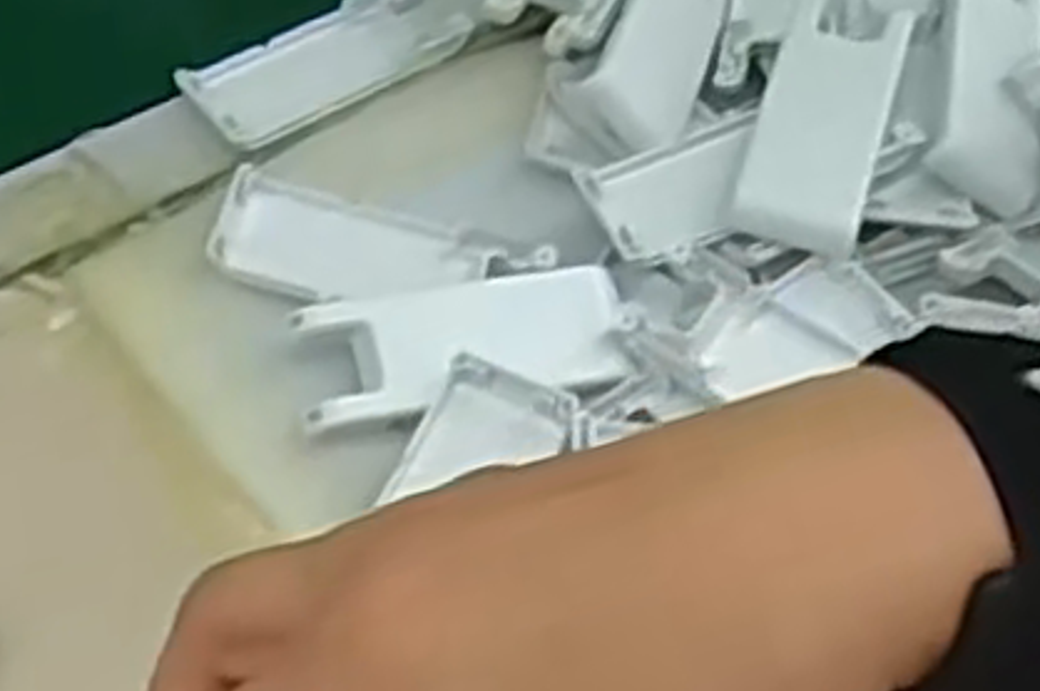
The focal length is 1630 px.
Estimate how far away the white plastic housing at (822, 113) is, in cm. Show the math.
Edge pixels: (894, 12), (827, 257)
Real span ≈ 8.2 cm
Span in pixels = √((894 − 827)² + (257 − 12)²) = 254 px
Distance from the camera = focal length × real span / span in pixels = 1630 × 8.2 / 254 = 52.6 cm
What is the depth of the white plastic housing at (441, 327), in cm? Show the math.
Edge pixels: (307, 414), (628, 358)
Real span ≈ 9.8 cm
Span in pixels = √((628 − 307)² + (414 − 358)²) = 326 px
Distance from the camera = focal length × real span / span in pixels = 1630 × 9.8 / 326 = 49.0 cm
